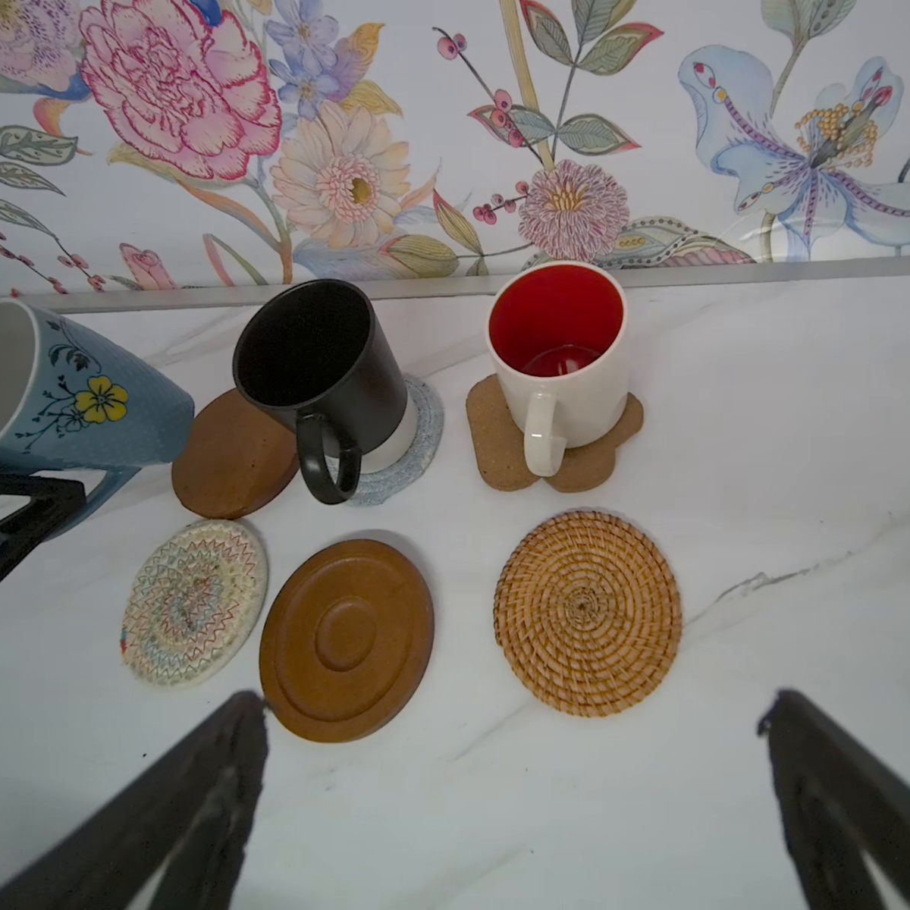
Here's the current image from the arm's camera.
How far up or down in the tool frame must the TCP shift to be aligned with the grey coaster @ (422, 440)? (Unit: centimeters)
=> 8.0 centimeters down
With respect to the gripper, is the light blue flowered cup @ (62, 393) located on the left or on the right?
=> left
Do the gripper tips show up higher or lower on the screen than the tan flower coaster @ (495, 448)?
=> lower
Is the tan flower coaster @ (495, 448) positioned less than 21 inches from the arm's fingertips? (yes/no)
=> yes
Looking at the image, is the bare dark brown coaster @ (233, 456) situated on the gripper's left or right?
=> left
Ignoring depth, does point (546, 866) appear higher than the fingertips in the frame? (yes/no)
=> no
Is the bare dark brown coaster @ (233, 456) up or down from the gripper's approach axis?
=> down
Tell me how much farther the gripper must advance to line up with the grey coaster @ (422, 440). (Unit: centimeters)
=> 26.8 centimeters
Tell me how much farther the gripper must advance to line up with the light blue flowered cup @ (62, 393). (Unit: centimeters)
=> 17.4 centimeters
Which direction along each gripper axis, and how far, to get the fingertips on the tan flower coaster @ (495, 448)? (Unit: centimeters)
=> 1.5 centimeters left, 7.8 centimeters down and 25.2 centimeters forward
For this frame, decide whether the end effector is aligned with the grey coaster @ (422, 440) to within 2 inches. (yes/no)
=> no
